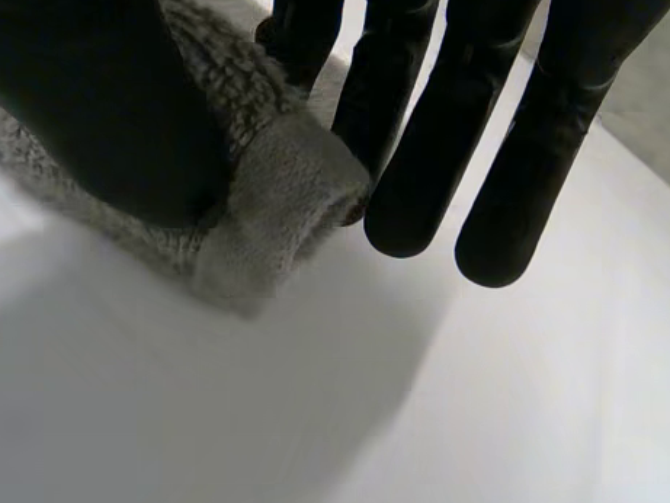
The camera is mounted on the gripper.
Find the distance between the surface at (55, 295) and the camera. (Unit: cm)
12.2 cm
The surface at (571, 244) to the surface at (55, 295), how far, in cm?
26.0 cm
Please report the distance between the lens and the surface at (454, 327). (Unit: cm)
19.8 cm
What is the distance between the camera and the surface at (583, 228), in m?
0.331 m
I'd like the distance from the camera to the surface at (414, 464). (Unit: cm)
15.1 cm
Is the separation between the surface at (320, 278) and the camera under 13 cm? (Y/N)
N
